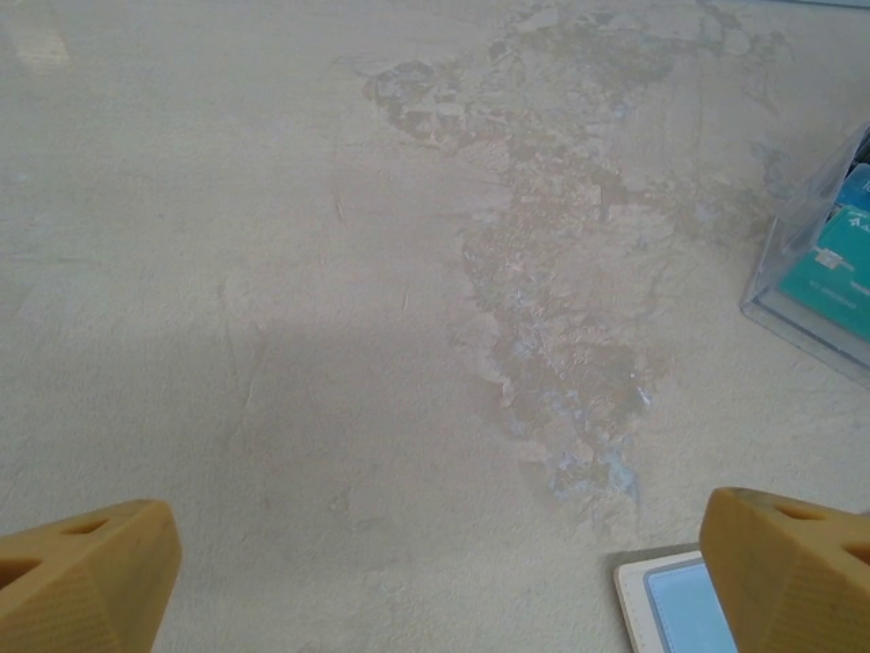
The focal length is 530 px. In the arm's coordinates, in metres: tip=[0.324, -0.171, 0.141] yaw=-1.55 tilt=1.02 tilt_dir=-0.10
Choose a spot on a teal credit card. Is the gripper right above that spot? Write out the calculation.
Teal credit card: at (829, 279)
Spot straight below the gripper: (369, 587)
Error right in the picture ≈ 0.240 m
Error up in the picture ≈ 0.155 m
Picture right, in the arm's axes = (cos(yaw), sin(yaw)) = (cos(-1.55), sin(-1.55)) = (0.021, -1.000)
Picture up, in the arm's axes = (-sin(yaw), cos(yaw)) = (1.000, 0.021)
Move = error right × picture right + error up × picture up = 0.240 × (0.021, -1.000) + 0.155 × (1.000, 0.021) = (0.160, -0.237) m
Goal = tip + move = (0.324, -0.171) + (0.160, -0.237) = (0.484, -0.408) m
Length of the move = √(0.160² + (-0.237)²) = 0.286 m
Lined up (within 0.02 m)? 0.286 ≥ 0.02, so no
